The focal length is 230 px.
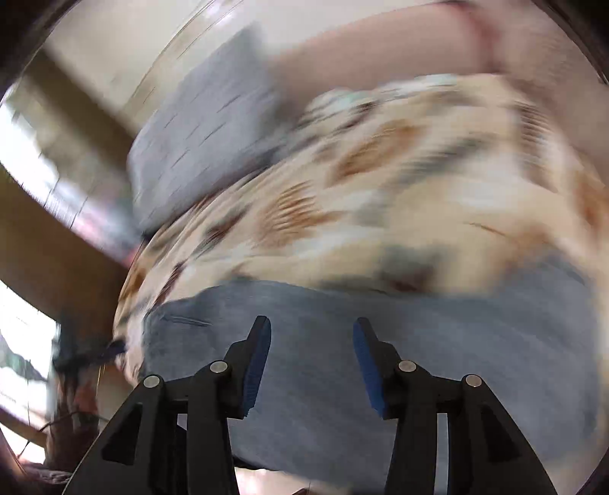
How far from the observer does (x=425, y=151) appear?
285 mm

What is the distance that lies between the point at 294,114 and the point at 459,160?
1.510ft

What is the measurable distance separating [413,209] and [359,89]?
0.426 m

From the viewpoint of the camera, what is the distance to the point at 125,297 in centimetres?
57.0

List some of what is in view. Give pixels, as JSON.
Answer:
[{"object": "denim", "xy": [419, 361]}]

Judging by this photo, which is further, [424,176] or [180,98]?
[180,98]

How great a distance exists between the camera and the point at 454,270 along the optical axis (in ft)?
0.625

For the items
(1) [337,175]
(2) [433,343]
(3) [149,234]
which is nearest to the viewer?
(2) [433,343]

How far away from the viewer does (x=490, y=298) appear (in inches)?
6.17

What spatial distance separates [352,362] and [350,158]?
0.314 m

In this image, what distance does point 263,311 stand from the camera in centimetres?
24.8

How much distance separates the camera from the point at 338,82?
466 millimetres

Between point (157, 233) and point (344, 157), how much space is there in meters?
0.621

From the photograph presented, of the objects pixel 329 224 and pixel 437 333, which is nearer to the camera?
pixel 437 333

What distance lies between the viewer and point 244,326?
247mm

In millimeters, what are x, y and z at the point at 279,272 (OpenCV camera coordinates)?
(-37, 16, 306)

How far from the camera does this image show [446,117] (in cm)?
29.5

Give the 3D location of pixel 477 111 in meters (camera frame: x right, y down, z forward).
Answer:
(0.296, -0.259, 0.263)
